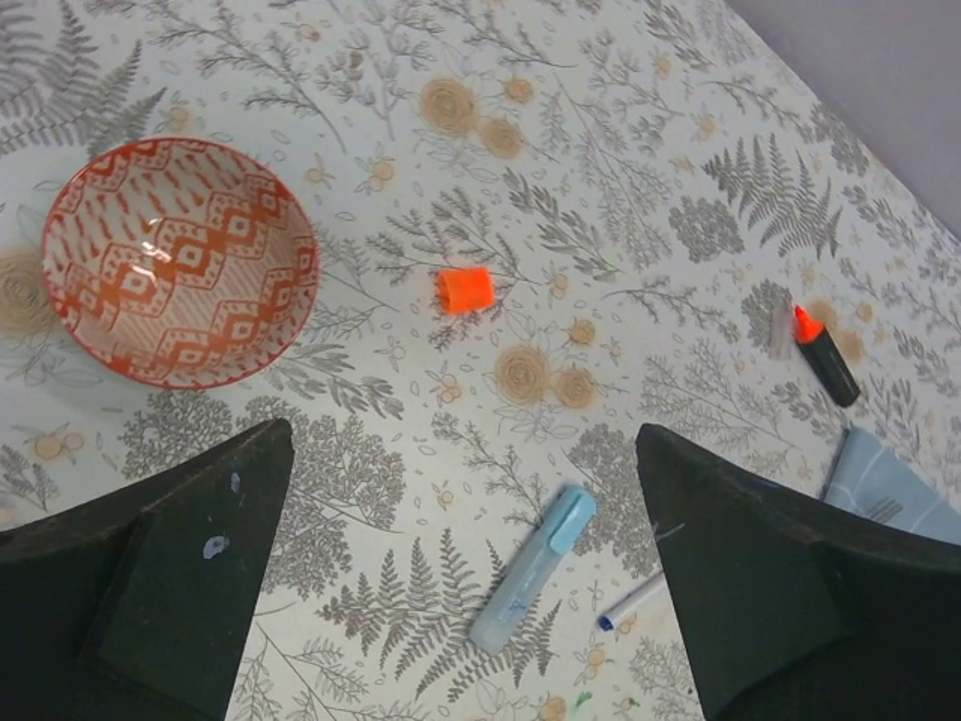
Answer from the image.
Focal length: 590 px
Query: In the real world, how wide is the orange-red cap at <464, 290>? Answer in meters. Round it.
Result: 0.04 meters.
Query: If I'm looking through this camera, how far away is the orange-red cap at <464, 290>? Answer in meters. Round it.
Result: 0.37 meters.
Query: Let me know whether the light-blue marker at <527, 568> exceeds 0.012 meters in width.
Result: Yes.
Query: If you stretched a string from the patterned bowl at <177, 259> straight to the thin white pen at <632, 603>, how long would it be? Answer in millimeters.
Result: 359 millimeters.
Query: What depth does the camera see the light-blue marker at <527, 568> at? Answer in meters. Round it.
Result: 0.37 meters.
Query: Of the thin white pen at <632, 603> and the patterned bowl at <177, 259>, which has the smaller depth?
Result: The patterned bowl.
